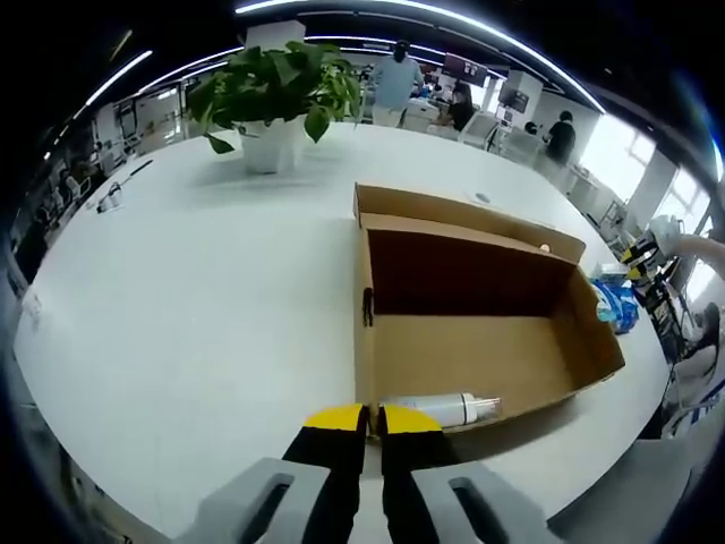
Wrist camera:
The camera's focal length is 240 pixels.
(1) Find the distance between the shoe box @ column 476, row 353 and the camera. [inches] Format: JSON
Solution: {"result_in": 8.7}
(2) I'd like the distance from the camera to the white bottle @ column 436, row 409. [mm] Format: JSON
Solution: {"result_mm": 167}
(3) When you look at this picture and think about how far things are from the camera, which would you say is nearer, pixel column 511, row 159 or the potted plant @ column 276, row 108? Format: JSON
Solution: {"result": "potted plant @ column 276, row 108"}
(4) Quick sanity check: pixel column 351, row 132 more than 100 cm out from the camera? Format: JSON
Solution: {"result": false}
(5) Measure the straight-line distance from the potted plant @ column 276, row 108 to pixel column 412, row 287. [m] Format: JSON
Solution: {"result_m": 0.372}
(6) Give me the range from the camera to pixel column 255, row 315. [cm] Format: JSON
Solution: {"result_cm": 22.8}
